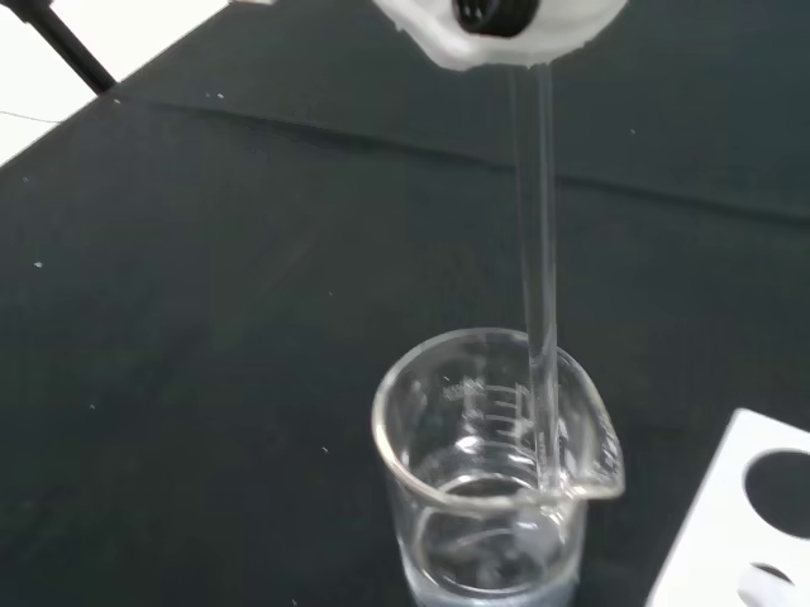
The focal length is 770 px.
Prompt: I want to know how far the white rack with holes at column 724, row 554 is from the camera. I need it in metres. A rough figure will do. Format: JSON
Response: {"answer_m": 0.20}

